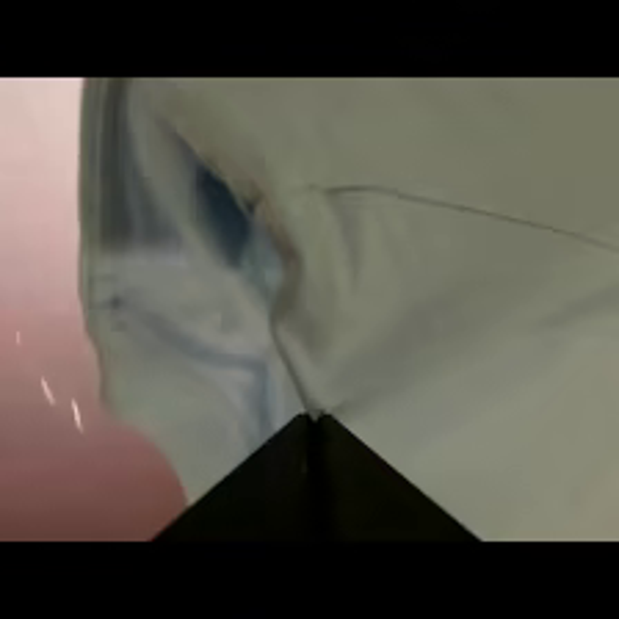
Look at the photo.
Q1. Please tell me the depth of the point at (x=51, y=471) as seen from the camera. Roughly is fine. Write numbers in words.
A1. Nine inches

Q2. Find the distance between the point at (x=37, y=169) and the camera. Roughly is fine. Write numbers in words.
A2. Eight inches

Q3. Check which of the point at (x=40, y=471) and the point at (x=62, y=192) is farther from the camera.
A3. The point at (x=40, y=471)

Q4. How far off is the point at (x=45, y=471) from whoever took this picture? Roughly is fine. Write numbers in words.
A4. Nine inches

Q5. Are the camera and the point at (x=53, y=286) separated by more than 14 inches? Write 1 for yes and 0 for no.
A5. 0

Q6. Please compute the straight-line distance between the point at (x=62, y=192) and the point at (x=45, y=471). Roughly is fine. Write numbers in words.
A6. Four inches

